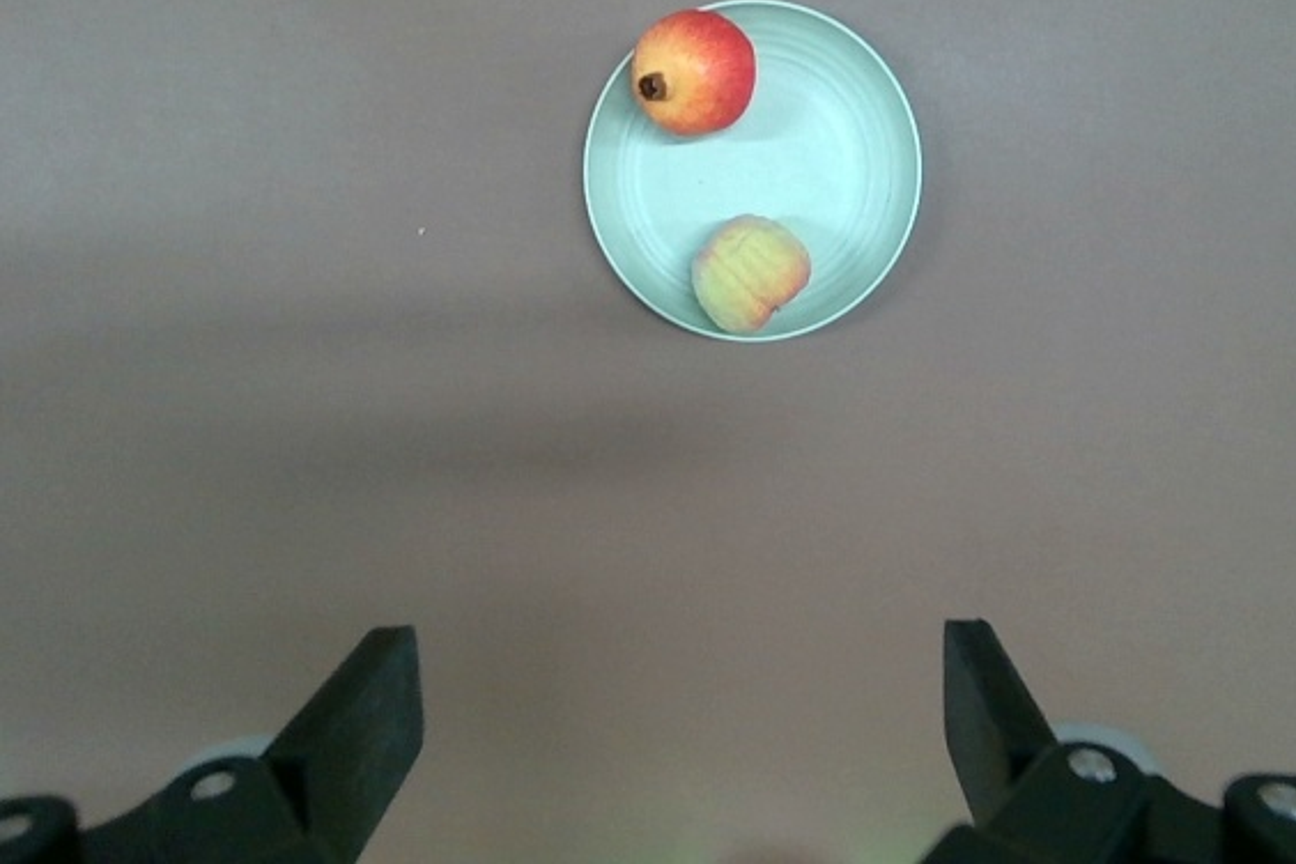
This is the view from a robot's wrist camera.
How much jaw opening does the fruit located at column 692, row 58 require? Tell me briefly.

It's about 7.4 cm across.

Report the depth value at the fruit located at column 692, row 58. Tell me briefly.

Maybe 52.9 cm.

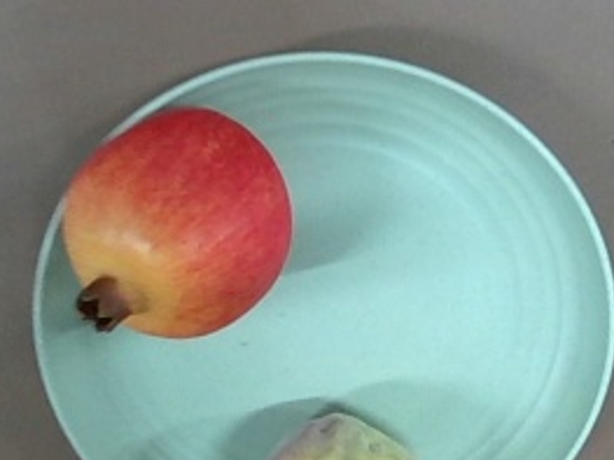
Report the depth value at the fruit located at column 176, row 232. Tell me briefly.

Maybe 28.6 cm.

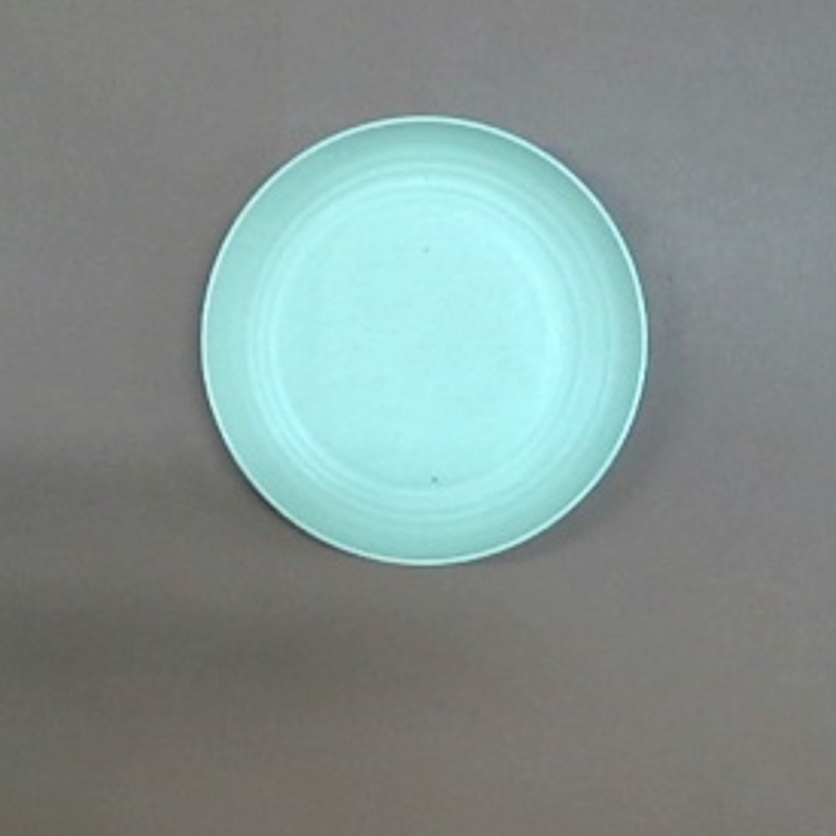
Report the depth value at the pale green plate. Tell me briefly.

Maybe 61.4 cm.

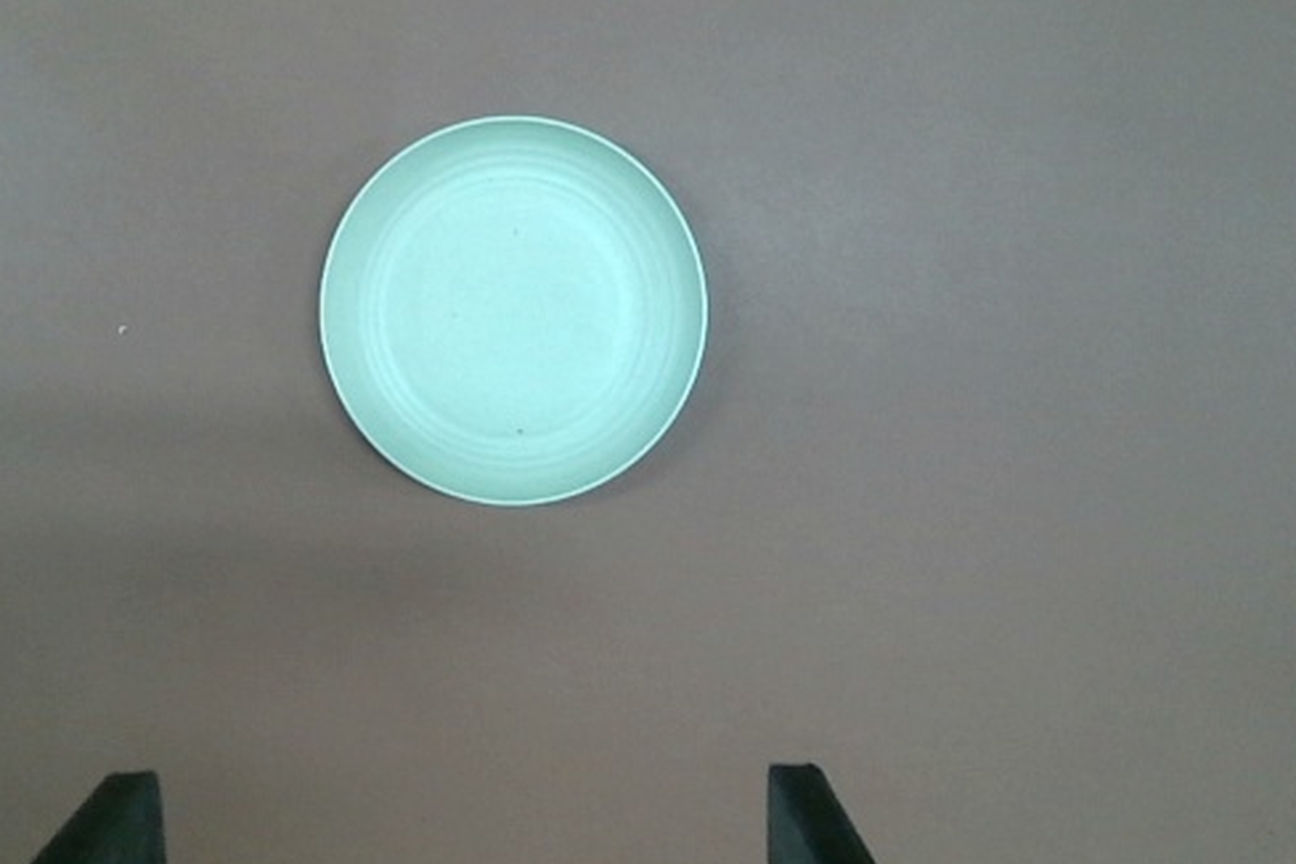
Report the depth value at the pale green plate. Tell me briefly.

Maybe 61.6 cm.

